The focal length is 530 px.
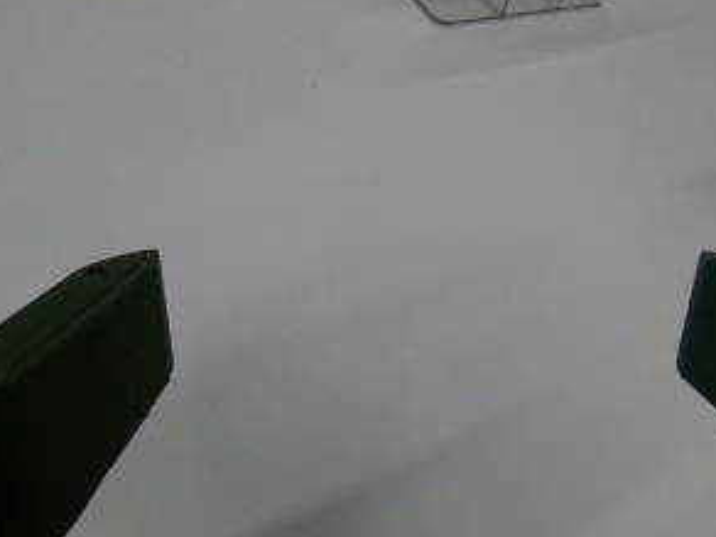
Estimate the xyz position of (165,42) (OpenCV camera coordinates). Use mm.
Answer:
(-87, -103, 246)

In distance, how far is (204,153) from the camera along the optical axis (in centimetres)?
20.9

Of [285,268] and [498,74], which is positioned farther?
[498,74]

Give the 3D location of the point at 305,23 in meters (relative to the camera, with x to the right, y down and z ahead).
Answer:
(-0.026, -0.125, 0.271)

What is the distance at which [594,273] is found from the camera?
199 millimetres

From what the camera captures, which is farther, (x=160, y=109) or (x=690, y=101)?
(x=690, y=101)

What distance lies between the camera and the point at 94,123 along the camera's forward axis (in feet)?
0.692

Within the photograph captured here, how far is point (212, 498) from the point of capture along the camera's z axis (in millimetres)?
138

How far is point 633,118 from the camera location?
0.860ft

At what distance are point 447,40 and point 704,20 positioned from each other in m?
0.201

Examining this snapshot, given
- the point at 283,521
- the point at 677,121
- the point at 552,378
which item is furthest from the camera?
the point at 677,121

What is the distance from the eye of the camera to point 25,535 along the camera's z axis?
0.064 metres

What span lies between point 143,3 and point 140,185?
12.1 cm

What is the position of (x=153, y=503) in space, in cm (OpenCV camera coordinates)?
(-5.1, 5.9, 13.6)

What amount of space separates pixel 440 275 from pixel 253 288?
0.212ft

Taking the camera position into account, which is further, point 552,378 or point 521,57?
point 521,57

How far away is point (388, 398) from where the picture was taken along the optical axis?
0.524ft

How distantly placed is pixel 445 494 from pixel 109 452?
0.315ft

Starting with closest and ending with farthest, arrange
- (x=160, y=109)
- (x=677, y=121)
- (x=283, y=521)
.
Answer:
(x=283, y=521) < (x=160, y=109) < (x=677, y=121)

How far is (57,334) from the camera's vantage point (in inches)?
2.69

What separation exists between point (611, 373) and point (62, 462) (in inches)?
6.36

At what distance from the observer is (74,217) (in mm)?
184

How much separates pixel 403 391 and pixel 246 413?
4.6 cm
